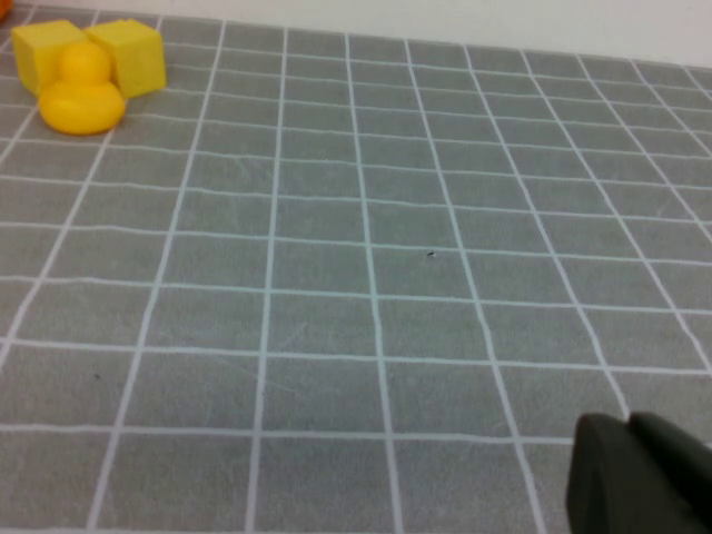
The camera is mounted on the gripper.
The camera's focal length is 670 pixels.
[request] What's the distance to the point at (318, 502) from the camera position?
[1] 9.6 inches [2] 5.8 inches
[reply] 1
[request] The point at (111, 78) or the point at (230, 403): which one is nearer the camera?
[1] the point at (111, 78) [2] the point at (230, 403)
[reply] 2
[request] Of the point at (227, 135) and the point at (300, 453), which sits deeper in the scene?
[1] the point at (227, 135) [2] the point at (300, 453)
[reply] 1
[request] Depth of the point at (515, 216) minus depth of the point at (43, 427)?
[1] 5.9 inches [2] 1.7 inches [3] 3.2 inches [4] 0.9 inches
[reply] 1
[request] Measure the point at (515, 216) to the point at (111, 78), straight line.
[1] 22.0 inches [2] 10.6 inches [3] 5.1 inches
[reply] 2
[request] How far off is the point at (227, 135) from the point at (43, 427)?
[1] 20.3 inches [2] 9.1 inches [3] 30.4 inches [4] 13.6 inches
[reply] 2
